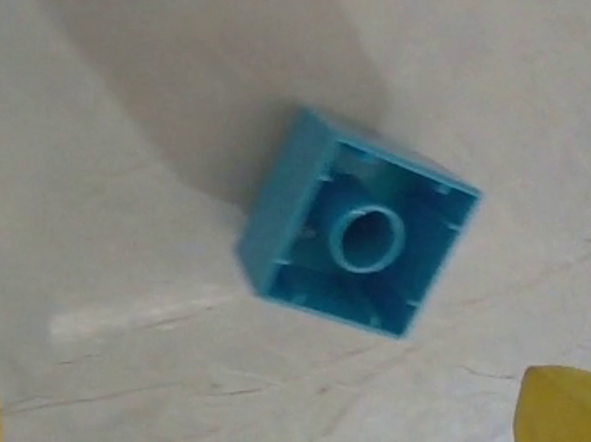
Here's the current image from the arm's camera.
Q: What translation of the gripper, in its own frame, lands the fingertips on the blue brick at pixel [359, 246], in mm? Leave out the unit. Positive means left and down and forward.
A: [-19, -2, 35]
